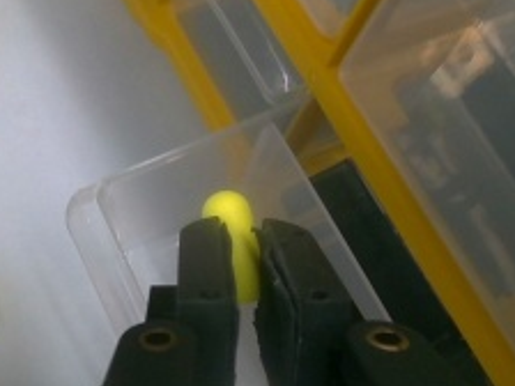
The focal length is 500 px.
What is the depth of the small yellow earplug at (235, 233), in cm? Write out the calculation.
Real span ≈ 2.1 cm
Endpoints: (218, 191), (259, 291)
Span in pixels = √((259 - 218)² + (291 - 191)²) = 108 px
Depth = focal length · real span / span in pixels = 500 · 2.1 / 108 = 9.7 cm
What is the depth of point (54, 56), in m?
0.292
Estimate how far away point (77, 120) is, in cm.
28.0
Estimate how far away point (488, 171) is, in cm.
13.0
